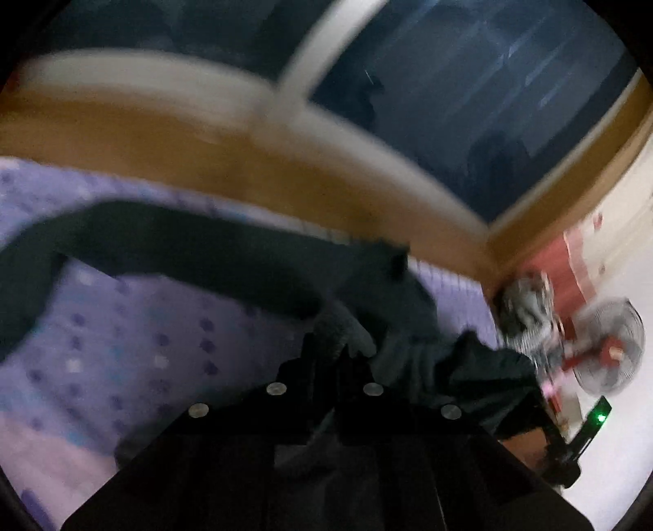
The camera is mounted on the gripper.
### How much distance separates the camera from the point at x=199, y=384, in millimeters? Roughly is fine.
172

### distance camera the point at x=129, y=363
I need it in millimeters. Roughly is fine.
146

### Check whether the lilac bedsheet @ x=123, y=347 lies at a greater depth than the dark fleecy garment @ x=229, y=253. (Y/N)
N.

